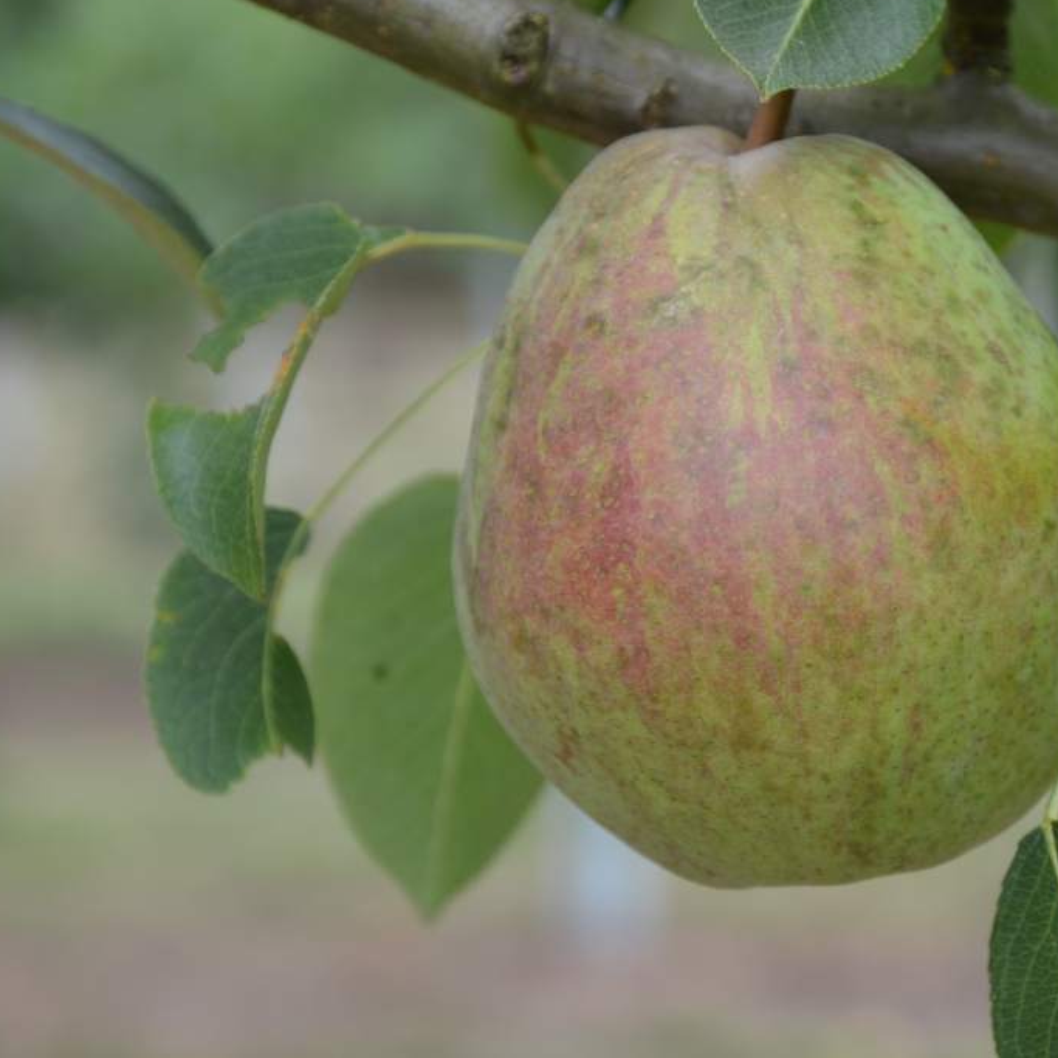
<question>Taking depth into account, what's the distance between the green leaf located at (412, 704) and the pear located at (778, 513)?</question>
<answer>147mm</answer>
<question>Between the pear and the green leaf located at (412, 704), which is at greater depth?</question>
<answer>the green leaf</answer>
